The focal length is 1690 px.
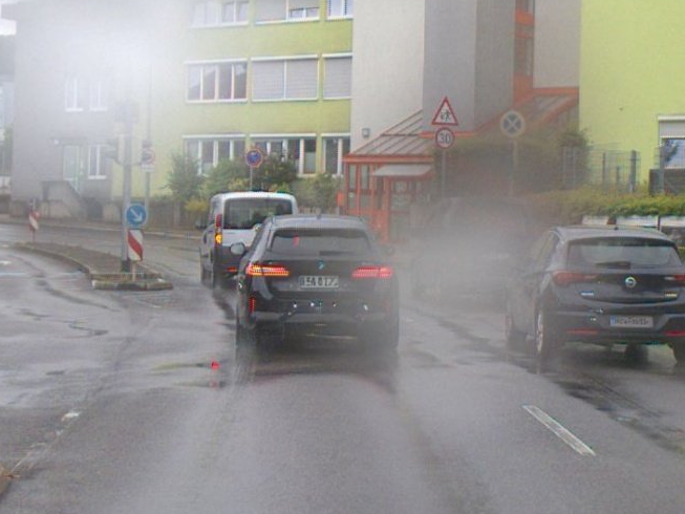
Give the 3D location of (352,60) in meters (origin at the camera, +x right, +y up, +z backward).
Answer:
(0.45, 7.51, -67.81)

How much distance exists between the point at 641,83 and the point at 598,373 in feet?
133

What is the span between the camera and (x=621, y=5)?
2265 inches

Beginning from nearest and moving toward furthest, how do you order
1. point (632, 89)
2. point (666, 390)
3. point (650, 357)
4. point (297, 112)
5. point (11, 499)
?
point (11, 499) → point (666, 390) → point (650, 357) → point (632, 89) → point (297, 112)

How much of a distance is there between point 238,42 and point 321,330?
57546 mm

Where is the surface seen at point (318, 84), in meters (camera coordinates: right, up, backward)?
(-1.03, 7.03, -72.47)

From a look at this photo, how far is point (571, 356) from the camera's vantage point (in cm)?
1788

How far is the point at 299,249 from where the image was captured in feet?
61.0

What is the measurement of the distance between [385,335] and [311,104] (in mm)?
54347

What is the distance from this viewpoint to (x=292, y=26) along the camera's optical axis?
240 feet

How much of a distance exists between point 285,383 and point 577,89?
4751 centimetres

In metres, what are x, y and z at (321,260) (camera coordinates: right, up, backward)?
(-0.23, -0.04, -18.62)

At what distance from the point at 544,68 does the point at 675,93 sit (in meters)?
7.31

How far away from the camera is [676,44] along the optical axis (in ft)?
184

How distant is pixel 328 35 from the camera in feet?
237

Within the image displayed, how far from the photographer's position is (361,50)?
2663 inches

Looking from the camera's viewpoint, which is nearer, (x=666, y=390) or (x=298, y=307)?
(x=666, y=390)

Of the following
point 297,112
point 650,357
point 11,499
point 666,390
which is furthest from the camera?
point 297,112

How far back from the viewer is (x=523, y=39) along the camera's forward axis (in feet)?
204

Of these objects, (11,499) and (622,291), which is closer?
(11,499)

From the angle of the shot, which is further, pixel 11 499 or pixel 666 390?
pixel 666 390

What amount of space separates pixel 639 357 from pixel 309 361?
359 cm

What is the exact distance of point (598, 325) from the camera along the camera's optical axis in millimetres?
17760
